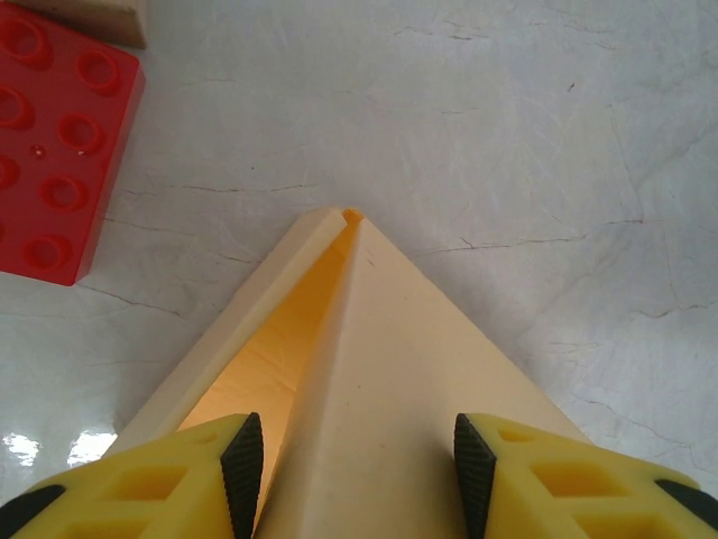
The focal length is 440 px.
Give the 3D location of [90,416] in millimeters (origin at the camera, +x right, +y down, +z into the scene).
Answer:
(-85, 47, 141)

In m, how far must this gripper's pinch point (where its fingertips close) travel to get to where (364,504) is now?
0.025

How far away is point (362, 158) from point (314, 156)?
18 millimetres

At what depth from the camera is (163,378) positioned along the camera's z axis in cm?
14.6

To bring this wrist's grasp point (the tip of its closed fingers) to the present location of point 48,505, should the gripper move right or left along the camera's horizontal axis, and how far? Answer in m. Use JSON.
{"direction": "left", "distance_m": 0.041}

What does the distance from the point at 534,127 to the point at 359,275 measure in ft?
0.413

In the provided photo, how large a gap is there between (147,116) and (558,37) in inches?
6.35

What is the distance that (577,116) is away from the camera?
0.188 meters

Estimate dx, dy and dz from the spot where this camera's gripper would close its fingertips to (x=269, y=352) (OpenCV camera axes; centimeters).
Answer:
(-2.9, -0.7, 5.9)

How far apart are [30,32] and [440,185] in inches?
5.18

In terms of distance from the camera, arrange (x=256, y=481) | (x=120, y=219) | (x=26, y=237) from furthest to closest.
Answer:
(x=120, y=219)
(x=26, y=237)
(x=256, y=481)

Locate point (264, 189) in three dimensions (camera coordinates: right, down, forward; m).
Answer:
(-0.030, -0.028, 0.149)

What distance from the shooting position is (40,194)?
11.0 cm

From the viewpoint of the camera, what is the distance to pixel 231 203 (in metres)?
0.146

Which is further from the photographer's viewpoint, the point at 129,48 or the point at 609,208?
the point at 609,208

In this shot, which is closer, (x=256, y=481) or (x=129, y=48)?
(x=256, y=481)

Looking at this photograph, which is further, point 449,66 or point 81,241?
point 449,66

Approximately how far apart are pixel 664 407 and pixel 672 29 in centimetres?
19.0

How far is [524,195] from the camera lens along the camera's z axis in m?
0.185

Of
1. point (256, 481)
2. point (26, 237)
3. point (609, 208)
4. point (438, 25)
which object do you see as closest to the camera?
point (256, 481)

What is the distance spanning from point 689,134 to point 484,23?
4.98 inches

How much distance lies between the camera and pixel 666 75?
0.202 metres

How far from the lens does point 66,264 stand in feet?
0.381

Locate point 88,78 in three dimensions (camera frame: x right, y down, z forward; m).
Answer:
(-0.067, -0.049, 0.110)

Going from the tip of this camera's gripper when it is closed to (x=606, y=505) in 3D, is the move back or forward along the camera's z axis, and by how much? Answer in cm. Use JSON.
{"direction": "back", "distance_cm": 3.6}

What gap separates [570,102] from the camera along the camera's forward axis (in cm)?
18.6

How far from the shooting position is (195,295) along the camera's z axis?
5.76 inches
